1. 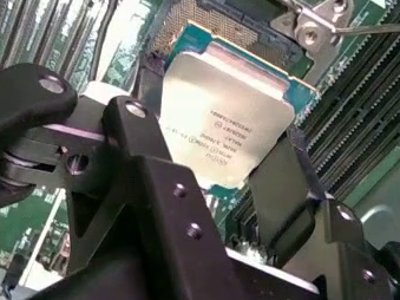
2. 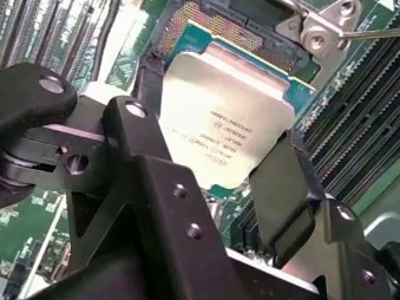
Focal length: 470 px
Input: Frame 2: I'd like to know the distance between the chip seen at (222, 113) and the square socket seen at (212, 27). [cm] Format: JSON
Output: {"answer_cm": 3.1}
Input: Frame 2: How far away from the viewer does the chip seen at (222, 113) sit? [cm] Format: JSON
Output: {"answer_cm": 14.7}
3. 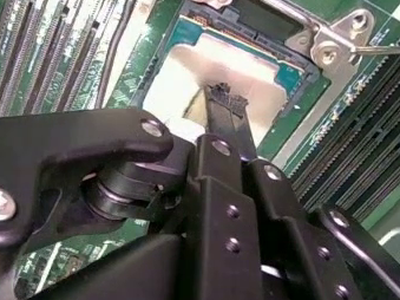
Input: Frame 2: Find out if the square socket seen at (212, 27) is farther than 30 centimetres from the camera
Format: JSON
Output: {"answer": false}
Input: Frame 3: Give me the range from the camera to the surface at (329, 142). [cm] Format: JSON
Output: {"answer_cm": 17.5}
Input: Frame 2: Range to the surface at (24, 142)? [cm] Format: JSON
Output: {"answer_cm": 9.8}
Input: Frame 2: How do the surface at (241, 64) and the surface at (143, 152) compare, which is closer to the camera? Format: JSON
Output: {"answer": "surface at (143, 152)"}
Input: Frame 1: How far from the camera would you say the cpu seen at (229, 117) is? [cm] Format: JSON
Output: {"answer_cm": 14.7}
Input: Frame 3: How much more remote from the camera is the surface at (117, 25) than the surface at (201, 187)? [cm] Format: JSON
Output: {"answer_cm": 5.0}
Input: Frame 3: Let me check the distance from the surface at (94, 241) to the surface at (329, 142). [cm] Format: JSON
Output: {"answer_cm": 11.1}
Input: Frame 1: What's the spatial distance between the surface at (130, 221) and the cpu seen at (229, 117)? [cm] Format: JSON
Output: {"answer_cm": 6.8}
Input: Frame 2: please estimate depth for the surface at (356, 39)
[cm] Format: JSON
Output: {"answer_cm": 15.2}
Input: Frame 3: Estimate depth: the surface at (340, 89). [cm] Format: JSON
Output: {"answer_cm": 16.4}
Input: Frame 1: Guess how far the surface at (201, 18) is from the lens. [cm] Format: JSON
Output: {"answer_cm": 16.1}
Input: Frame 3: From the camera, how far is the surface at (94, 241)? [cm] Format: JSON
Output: {"answer_cm": 21.0}
